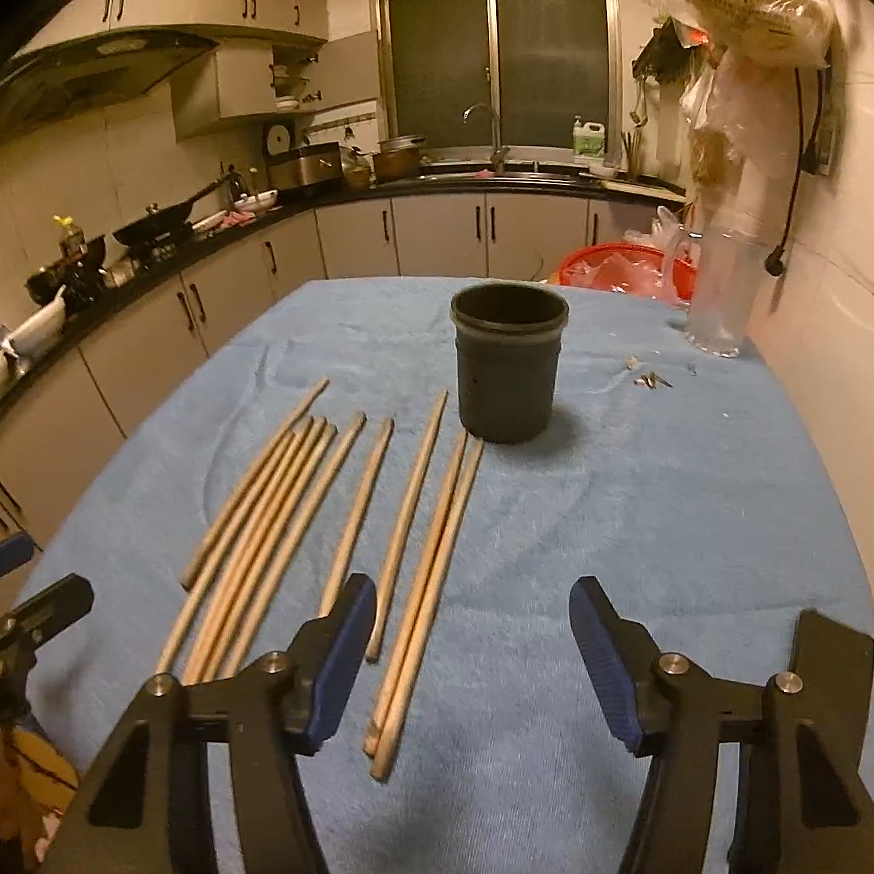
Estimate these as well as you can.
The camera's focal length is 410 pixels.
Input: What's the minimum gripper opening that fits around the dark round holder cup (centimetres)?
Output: 7.0 centimeters
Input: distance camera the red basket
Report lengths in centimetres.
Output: 67.5 centimeters
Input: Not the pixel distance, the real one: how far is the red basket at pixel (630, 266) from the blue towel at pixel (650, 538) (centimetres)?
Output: 64.3 centimeters
